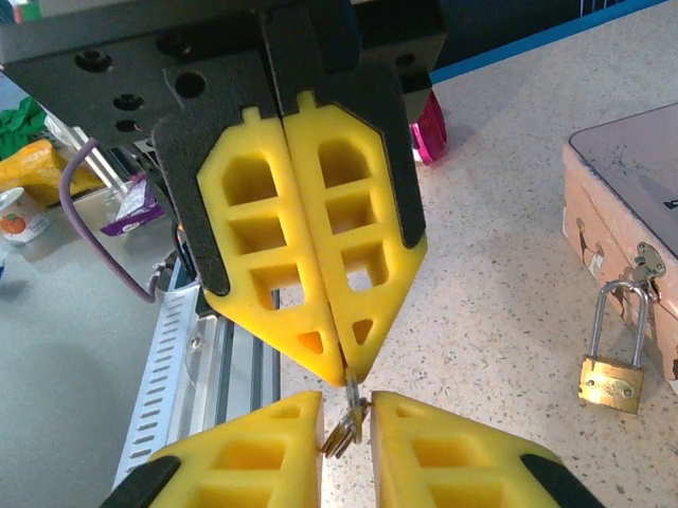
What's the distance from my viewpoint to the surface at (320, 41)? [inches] 3.3 in
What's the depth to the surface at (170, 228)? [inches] 21.9 in
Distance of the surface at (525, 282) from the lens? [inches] 12.6 in
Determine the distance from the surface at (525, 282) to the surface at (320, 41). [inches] 11.2 in
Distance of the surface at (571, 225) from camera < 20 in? Yes
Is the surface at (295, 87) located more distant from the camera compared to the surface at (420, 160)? No
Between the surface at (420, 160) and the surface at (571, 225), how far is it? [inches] 7.2 in
